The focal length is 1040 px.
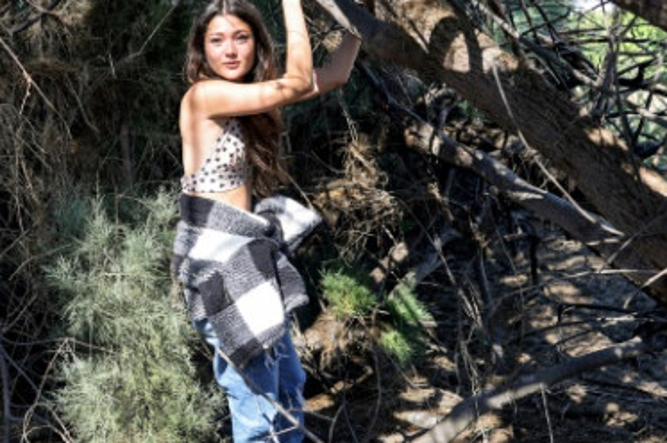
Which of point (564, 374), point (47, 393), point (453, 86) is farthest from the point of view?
point (47, 393)

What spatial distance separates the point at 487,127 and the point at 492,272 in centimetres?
111

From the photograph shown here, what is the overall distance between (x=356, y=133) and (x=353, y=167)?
138 millimetres

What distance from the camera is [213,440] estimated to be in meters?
3.90

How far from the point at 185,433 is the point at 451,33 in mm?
1726

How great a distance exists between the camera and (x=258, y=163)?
3342mm

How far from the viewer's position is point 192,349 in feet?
12.5

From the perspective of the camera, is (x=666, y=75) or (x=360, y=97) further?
(x=360, y=97)

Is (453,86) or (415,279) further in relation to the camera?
(415,279)

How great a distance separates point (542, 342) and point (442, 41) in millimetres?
2482

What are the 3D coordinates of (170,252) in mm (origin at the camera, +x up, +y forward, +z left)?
(-112, 3727, 583)

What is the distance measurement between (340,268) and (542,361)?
42.0 inches

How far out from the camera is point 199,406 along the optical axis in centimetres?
369

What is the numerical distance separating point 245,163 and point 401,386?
1.59 meters

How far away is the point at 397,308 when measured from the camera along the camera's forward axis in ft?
13.7

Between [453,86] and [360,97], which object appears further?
[360,97]

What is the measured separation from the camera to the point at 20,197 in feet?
12.3

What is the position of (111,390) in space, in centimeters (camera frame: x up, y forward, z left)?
(-58, 355, 76)

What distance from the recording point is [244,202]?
10.7 feet

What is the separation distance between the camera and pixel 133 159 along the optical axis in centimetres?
400

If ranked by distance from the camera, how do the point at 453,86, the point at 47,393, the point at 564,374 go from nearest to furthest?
the point at 453,86 → the point at 564,374 → the point at 47,393

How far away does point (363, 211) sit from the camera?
13.9 feet

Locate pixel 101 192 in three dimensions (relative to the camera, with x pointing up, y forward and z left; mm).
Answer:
(110, 3878, 867)
